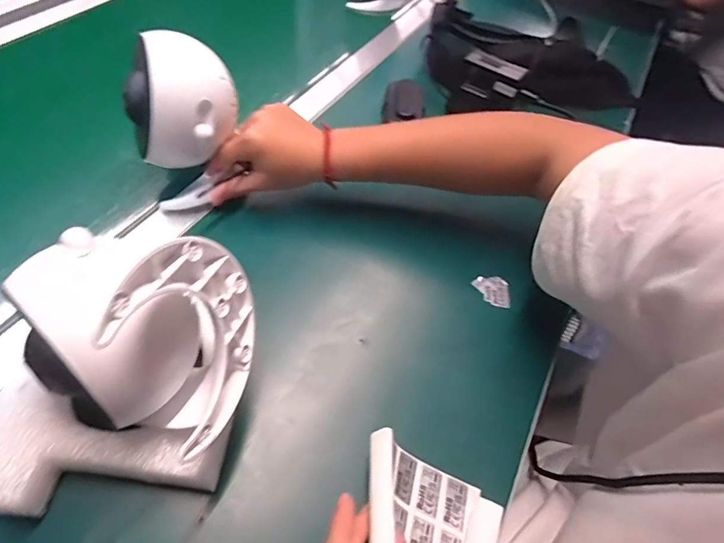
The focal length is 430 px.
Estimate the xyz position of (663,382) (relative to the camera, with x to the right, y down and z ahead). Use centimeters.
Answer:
(16.1, 6.0, 25.3)

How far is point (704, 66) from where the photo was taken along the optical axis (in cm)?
111.5

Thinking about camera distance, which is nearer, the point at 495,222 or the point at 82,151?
the point at 495,222

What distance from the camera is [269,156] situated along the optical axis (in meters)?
0.384

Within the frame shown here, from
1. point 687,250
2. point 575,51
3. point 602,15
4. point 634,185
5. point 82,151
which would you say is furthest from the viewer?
point 602,15

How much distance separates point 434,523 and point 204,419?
0.542 feet

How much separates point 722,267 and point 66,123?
33.09 inches

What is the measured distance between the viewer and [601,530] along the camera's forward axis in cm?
26.2

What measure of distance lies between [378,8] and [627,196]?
0.638 metres

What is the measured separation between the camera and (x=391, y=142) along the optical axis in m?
0.393

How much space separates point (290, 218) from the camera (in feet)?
1.511

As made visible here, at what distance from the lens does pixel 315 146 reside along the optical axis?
400 millimetres

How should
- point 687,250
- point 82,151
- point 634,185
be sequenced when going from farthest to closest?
point 82,151 → point 634,185 → point 687,250

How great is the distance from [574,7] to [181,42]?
0.803 m

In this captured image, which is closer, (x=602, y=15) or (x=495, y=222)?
(x=495, y=222)

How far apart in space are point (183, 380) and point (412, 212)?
0.977 ft

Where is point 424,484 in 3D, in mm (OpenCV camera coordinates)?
(41, 147, 302)

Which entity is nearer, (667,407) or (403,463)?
(667,407)

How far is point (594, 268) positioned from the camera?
29.1 cm

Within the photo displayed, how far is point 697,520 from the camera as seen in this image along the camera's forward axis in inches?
8.44

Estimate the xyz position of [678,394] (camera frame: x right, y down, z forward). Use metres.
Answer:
(0.162, 0.063, 0.242)

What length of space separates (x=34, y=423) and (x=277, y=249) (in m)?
0.274

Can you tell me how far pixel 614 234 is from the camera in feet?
0.926
